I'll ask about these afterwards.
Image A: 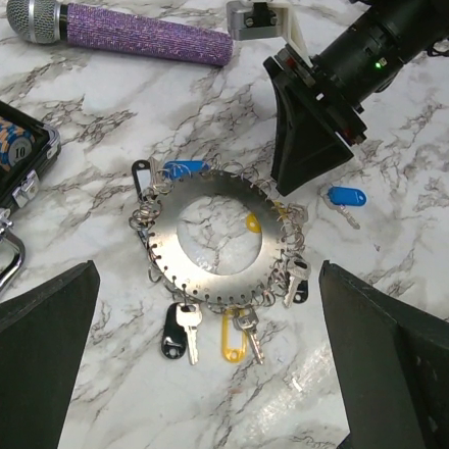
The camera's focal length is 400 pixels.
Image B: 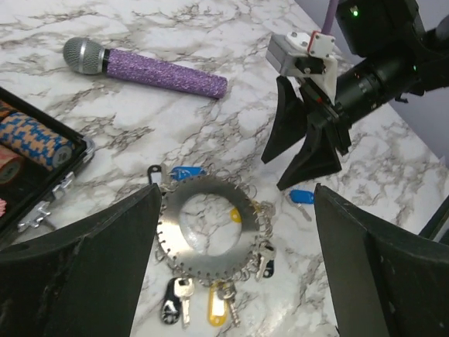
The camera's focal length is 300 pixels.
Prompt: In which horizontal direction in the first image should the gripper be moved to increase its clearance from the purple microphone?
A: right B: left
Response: A

